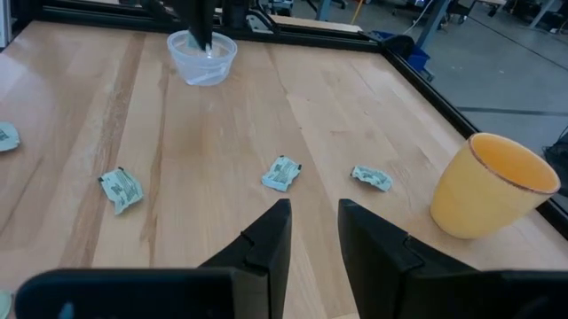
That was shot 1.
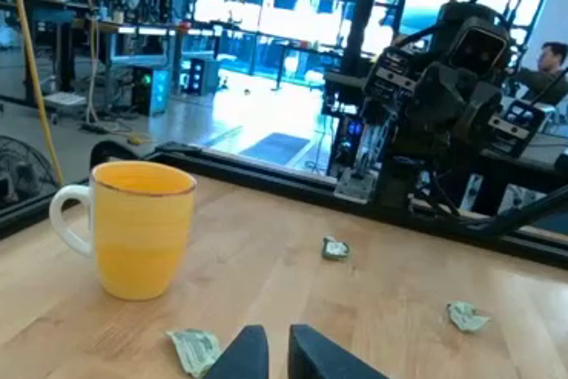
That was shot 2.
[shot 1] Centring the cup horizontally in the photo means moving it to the left.
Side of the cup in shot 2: left.
